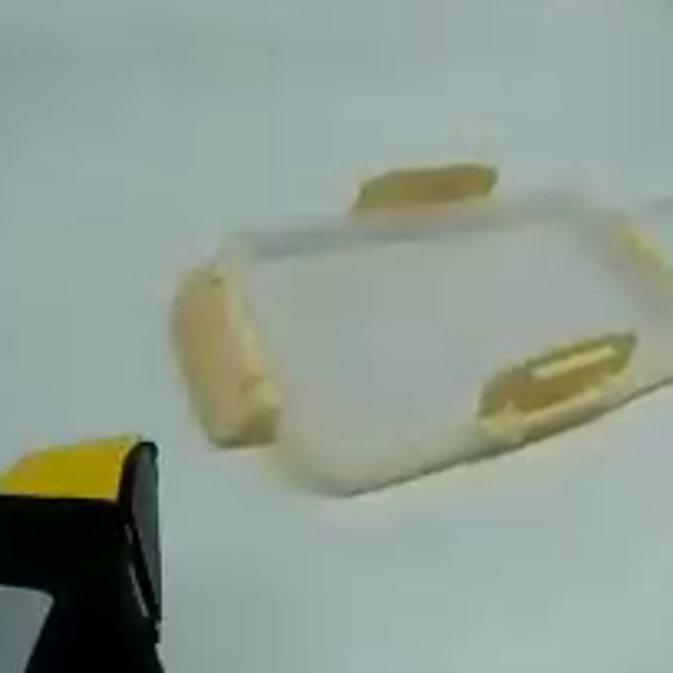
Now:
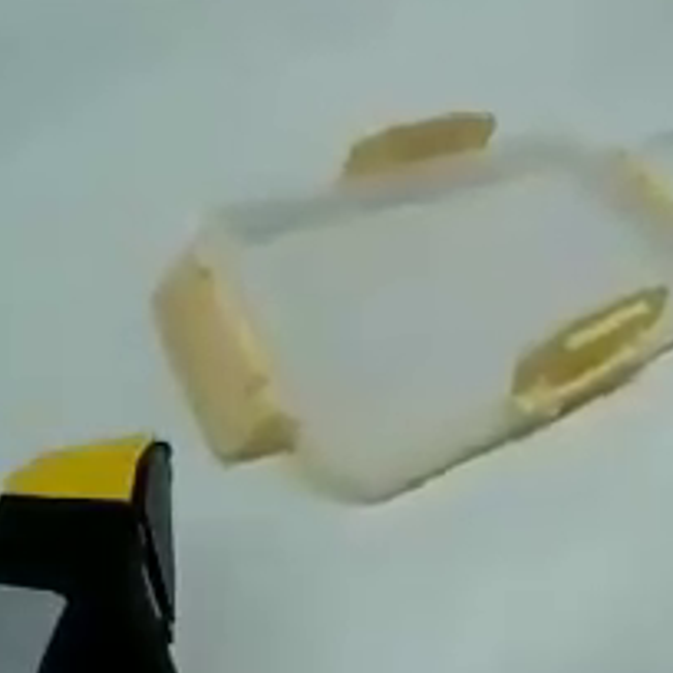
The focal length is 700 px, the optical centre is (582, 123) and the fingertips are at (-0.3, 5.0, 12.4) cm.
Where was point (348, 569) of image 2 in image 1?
[324, 555]
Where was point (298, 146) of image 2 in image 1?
[316, 179]
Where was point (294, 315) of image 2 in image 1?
[295, 326]
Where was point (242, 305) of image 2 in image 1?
[249, 313]
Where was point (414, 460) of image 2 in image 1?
[387, 464]
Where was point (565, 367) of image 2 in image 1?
[532, 397]
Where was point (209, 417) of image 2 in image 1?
[206, 407]
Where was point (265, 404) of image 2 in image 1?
[258, 400]
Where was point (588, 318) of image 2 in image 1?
[556, 353]
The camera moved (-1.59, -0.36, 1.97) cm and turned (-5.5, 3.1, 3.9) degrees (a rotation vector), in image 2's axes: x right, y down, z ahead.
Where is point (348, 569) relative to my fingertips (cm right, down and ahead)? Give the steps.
In image 1: (324, 555)
Lens distortion: too large to triangulate
Estimated depth ≈ 13.3 cm
Right of the camera ≈ -5.5 cm
Down from the camera ≈ 10.5 cm
Offset = (right, down, depth) - fingertips = (-5.5, 10.5, 13.3) - (-0.3, 5.0, 12.4) = (-5.2, 5.5, 0.9) cm
Between the fingers? no
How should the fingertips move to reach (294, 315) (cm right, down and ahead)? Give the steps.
In image 1: (295, 326)
Lens distortion: too large to triangulate
Estimated depth ≈ 19.1 cm
Right of the camera ≈ -8.6 cm
Down from the camera ≈ 5.7 cm
Offset = (right, down, depth) - fingertips = (-8.6, 5.7, 19.1) - (-0.3, 5.0, 12.4) = (-8.3, 0.7, 6.7) cm
Between the fingers? no
